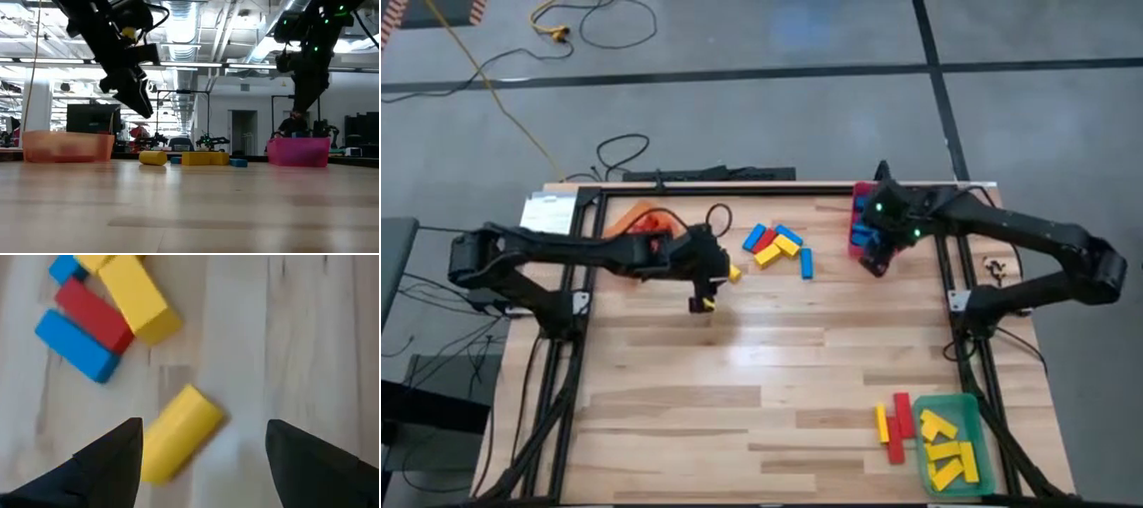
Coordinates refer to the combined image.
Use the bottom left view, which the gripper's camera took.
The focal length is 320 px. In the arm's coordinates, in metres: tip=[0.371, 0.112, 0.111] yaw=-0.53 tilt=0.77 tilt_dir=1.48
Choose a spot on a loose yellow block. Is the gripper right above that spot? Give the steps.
Loose yellow block: pixel (175, 434)
Going straight down, the gripper lands at: (255, 457)
Gap right in the image ≈ -0.041 m
Gap up in the image ≈ 0.013 m
Image right, in the arm's axes = (cos(yaw), sin(yaw)) = (cos(-0.53), sin(-0.53)) = (0.863, -0.506)
Image up, in the arm's axes = (-sin(yaw), cos(yaw)) = (0.506, 0.863)
Move = gap right × image right + gap up × image up = -0.041 × (0.863, -0.506) + 0.013 × (0.506, 0.863) = (-0.029, 0.032) m
Target = tip + move = (0.371, 0.112) + (-0.029, 0.032) = (0.342, 0.144) m
Distance to move = √((-0.029)² + 0.032²) = 0.043 m
Lined up (within 0.02 m)? 0.043 ≥ 0.02, so no
